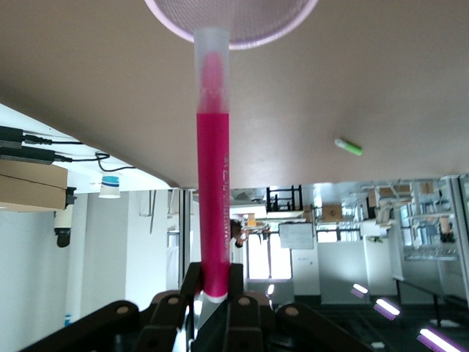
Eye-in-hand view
* **gripper opening for the pen (mm):** 14
* **the pen long side (mm):** 130
